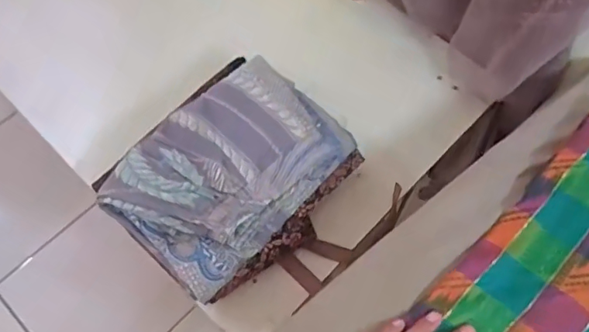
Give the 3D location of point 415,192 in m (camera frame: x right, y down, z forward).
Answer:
(0.152, 0.034, 0.640)

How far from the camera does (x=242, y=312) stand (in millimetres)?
585

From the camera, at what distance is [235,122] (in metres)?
0.57

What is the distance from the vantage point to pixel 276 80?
579mm

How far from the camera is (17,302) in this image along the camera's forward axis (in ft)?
4.42

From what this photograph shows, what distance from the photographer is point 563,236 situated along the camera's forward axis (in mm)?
472

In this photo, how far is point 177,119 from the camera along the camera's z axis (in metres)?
0.57

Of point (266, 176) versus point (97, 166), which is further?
point (97, 166)

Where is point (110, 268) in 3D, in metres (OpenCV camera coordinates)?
(-0.533, 0.295, 1.470)

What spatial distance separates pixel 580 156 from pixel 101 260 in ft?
4.32

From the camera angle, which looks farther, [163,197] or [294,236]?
[294,236]

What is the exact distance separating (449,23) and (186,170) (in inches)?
15.75

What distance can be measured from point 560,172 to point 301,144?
257mm

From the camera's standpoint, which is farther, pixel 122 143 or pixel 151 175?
pixel 122 143

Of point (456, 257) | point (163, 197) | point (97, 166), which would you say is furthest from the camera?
point (97, 166)

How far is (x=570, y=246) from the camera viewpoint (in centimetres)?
46.7

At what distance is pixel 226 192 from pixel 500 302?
0.925 ft

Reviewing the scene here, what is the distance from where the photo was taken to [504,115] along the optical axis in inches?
28.03

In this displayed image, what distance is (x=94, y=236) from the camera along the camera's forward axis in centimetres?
147.2

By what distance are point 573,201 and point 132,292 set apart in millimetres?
1279

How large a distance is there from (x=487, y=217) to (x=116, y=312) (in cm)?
123.5

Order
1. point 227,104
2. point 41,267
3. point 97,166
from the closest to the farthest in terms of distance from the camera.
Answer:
point 227,104 < point 97,166 < point 41,267

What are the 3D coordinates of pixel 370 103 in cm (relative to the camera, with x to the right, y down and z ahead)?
(10.9, -9.0, 73.0)
